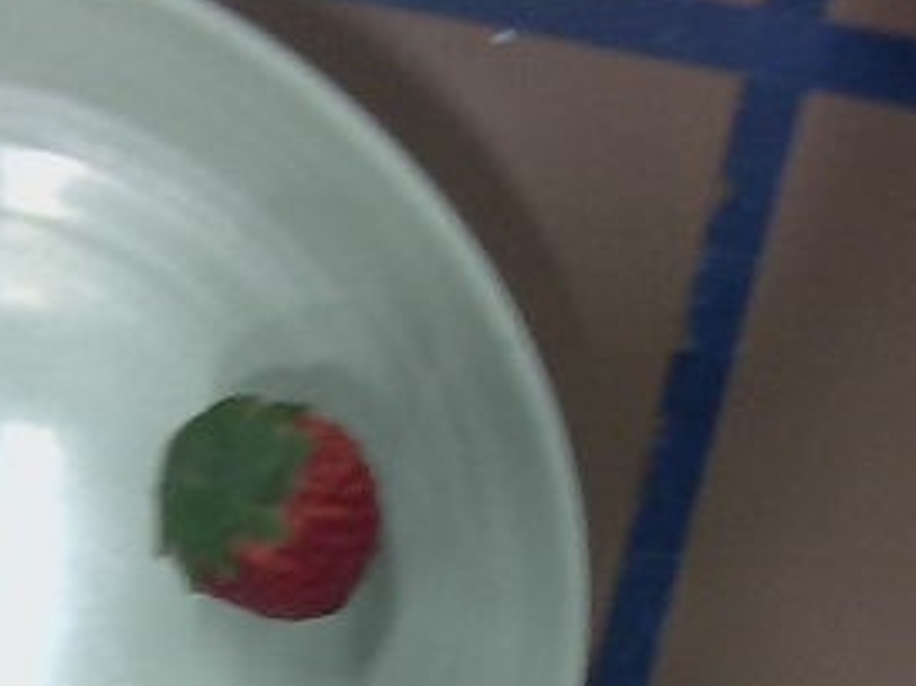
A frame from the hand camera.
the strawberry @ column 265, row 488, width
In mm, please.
31 mm
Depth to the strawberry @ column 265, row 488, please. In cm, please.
21.8 cm
